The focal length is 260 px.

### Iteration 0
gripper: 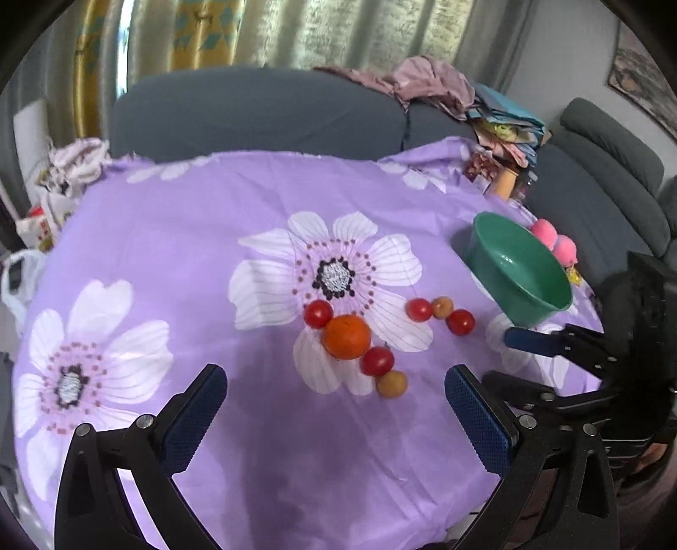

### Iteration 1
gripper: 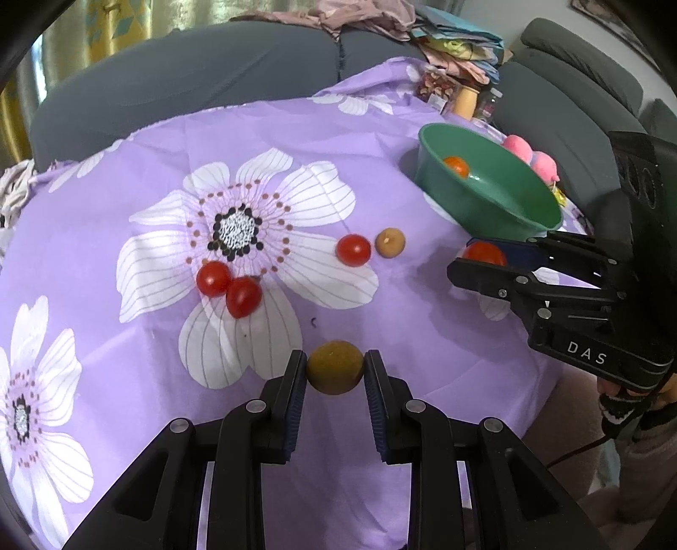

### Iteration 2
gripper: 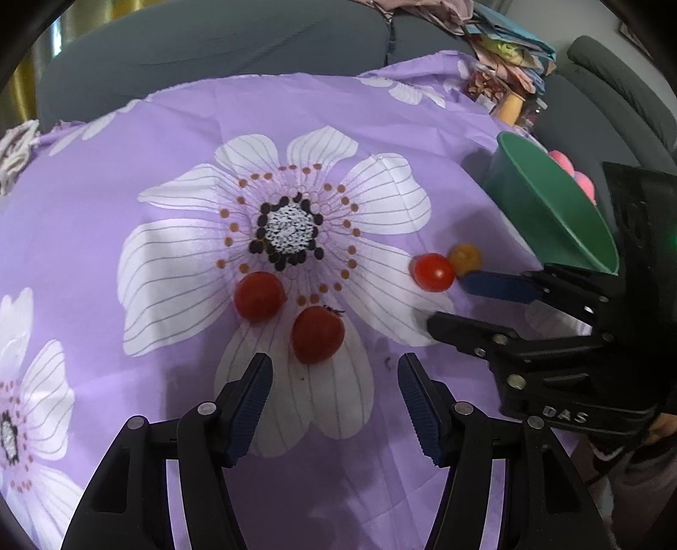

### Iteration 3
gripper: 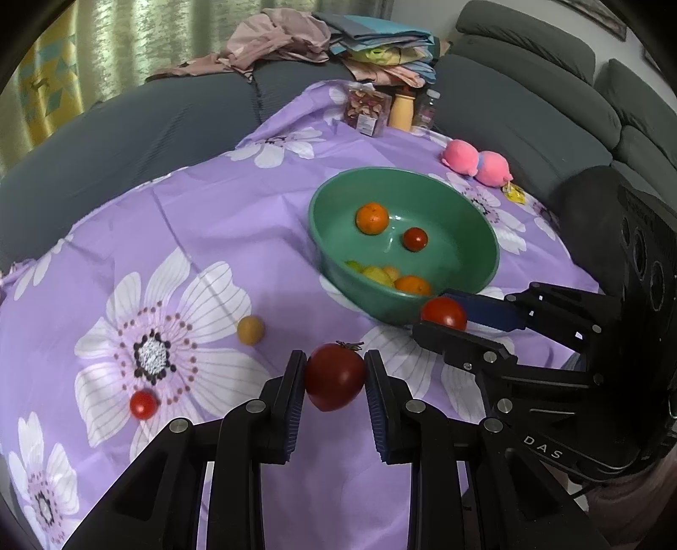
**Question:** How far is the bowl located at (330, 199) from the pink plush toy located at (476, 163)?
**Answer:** About 43.1 cm

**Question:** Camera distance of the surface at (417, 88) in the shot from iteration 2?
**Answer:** About 40.8 cm

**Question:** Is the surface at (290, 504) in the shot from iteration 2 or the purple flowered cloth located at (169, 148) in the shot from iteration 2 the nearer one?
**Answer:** The surface at (290, 504) in the shot from iteration 2

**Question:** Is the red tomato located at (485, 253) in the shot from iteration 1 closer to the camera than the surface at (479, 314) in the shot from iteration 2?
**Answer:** Yep

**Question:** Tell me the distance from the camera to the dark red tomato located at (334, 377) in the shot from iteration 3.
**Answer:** About 10.3 cm

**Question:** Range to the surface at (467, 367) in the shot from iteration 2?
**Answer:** About 15.3 cm

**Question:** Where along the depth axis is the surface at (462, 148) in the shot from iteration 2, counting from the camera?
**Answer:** About 28.0 cm

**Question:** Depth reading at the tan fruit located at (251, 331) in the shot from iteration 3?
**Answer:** About 22.5 cm

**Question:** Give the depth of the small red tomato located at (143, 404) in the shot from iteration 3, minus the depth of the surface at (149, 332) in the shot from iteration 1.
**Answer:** 3.3 cm

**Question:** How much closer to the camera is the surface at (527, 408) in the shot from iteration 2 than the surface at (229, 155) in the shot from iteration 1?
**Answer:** 19.9 cm

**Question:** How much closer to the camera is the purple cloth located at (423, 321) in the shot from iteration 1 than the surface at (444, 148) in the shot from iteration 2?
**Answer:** 7.2 cm

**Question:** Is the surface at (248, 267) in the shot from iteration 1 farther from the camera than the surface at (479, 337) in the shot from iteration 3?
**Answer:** Yep

